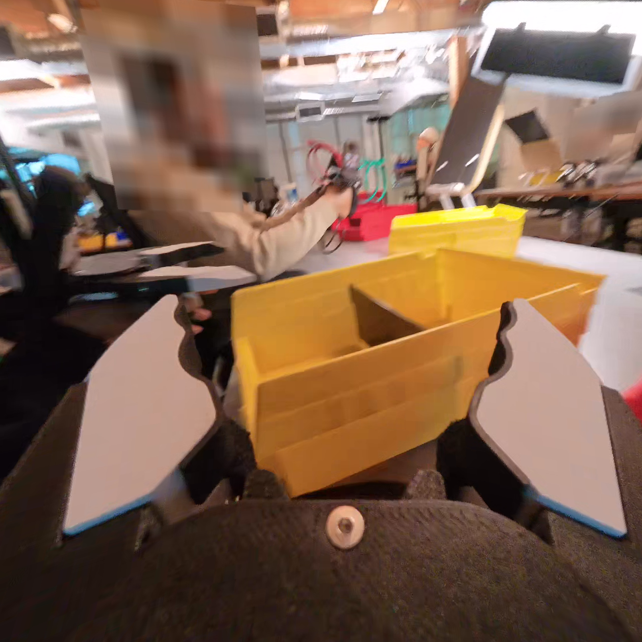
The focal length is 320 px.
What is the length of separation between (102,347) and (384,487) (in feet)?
0.879

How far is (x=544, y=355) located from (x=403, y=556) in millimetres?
67

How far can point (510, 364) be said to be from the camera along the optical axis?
8.3 cm

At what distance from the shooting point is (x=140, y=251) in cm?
35.0

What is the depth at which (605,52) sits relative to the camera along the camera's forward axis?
437 millimetres

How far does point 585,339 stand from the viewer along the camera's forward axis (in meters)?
0.343

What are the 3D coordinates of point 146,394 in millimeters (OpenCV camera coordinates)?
(-41, 17, 81)

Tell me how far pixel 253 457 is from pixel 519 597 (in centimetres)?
17.2

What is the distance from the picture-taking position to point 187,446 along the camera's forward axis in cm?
6.9

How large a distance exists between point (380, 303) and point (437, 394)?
0.123 metres

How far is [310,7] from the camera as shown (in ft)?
12.979

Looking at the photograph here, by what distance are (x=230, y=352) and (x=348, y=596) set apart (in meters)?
0.932

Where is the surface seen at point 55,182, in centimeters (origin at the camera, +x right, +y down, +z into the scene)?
(-19.6, -10.5, 25.1)

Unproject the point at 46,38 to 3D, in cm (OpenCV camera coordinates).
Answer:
(-287.6, -300.8, 349.7)

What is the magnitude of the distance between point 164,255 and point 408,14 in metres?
5.099

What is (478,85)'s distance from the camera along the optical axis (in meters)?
0.889

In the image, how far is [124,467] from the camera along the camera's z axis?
6.6cm

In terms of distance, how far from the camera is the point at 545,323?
9.8 cm
